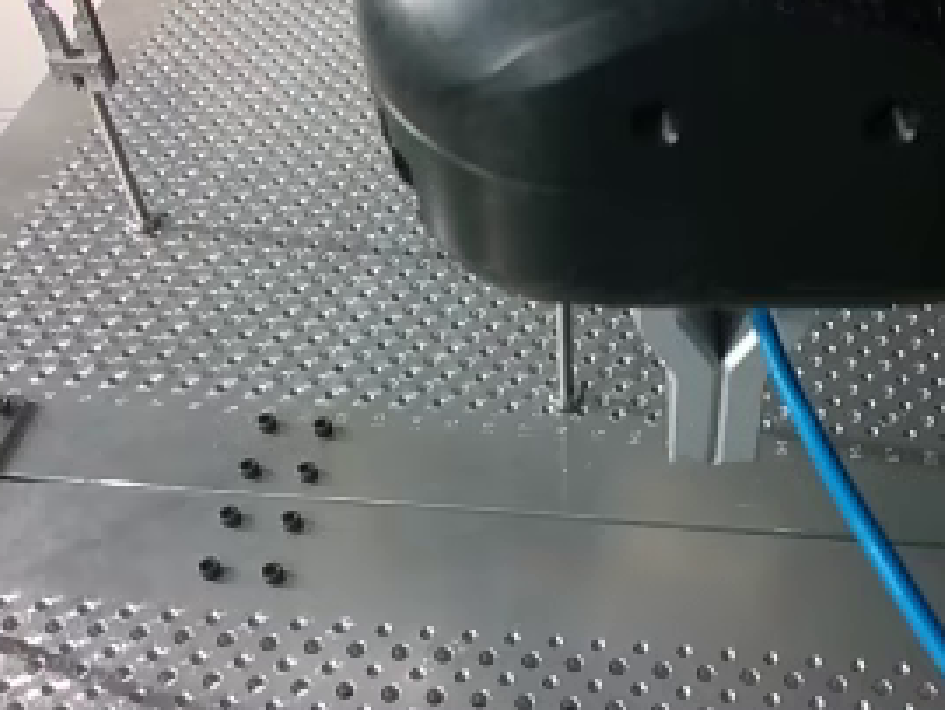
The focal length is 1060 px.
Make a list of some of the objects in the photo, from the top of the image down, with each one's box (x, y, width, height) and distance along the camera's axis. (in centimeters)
1. metal post: [88, 91, 70, 143]; 67.3 cm
2. metal post: [556, 301, 22, 112]; 55.4 cm

